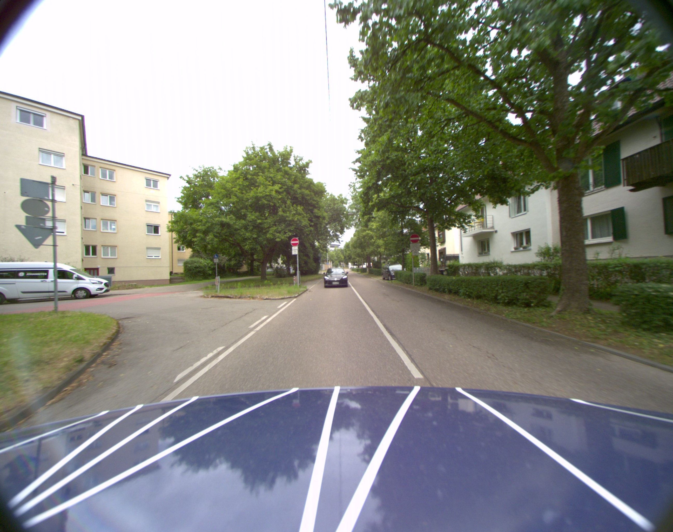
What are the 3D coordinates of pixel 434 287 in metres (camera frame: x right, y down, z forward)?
(4.77, 0.96, 11.66)

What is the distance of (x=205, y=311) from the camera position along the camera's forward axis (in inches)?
394

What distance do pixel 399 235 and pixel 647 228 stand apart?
1299cm

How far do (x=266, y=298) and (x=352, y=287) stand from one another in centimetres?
734

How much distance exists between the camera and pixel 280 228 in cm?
1920

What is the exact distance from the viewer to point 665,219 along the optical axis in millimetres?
8597

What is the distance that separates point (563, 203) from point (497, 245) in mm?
14169

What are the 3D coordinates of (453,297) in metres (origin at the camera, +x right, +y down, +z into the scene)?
(4.93, 1.24, 10.04)

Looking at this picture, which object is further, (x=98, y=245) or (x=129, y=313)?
(x=98, y=245)

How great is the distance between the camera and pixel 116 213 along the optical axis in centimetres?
2685

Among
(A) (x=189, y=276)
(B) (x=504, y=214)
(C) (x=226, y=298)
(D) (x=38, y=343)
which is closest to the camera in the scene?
(D) (x=38, y=343)

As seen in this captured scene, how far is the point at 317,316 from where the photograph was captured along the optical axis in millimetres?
8181

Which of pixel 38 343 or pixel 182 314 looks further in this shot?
pixel 182 314

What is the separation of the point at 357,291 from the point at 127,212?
2960 centimetres

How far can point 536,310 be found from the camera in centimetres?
610

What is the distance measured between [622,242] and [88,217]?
4182 centimetres

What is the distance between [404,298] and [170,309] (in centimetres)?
1082

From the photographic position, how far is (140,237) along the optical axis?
28288 millimetres

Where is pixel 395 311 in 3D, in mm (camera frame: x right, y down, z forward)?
(2060, 1521, 8495)

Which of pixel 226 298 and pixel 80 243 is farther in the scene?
pixel 80 243

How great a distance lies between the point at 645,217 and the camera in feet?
30.2

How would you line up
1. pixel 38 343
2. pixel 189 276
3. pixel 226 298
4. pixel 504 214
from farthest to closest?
pixel 189 276, pixel 504 214, pixel 226 298, pixel 38 343

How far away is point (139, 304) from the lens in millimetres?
12489
